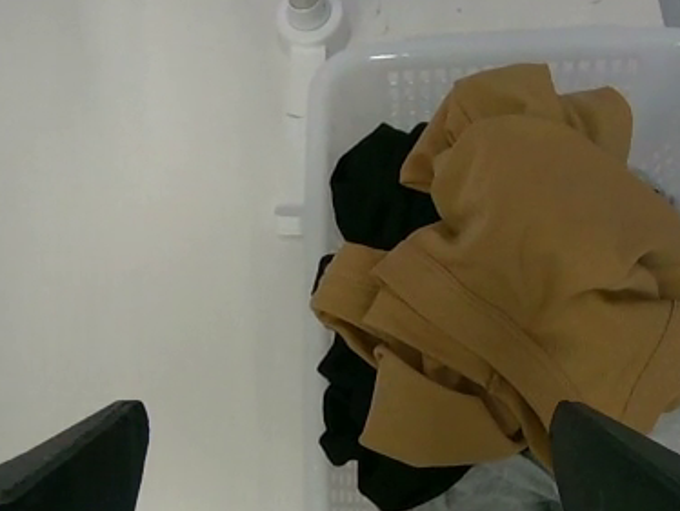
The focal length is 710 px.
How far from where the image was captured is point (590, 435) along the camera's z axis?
0.404ft

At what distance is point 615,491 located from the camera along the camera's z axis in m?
0.110

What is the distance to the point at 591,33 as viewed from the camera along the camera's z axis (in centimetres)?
46.4

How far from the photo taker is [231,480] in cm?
49.1

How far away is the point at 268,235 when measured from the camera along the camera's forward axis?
0.552 meters

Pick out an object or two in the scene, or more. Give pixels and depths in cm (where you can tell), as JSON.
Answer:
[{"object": "basket", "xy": [530, 51]}, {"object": "black garment", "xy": [373, 208], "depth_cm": 41.5}]

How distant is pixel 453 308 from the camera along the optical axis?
13.06 inches

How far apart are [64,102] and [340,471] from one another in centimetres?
40.1

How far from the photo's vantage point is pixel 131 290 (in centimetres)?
54.8

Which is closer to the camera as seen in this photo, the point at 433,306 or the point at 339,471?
the point at 433,306

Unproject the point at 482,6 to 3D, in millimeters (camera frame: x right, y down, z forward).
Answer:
(118, -204, 604)

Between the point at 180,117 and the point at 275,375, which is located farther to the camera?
the point at 180,117

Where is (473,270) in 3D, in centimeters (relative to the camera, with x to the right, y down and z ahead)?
(6.1, 0.7, 32.5)

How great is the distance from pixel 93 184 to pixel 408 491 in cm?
36.2

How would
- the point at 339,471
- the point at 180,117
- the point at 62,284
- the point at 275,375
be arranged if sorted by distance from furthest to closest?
1. the point at 180,117
2. the point at 62,284
3. the point at 275,375
4. the point at 339,471

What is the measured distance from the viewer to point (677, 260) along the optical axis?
0.351 metres

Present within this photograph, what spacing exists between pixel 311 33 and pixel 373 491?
0.364 m

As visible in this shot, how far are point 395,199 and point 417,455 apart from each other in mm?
142
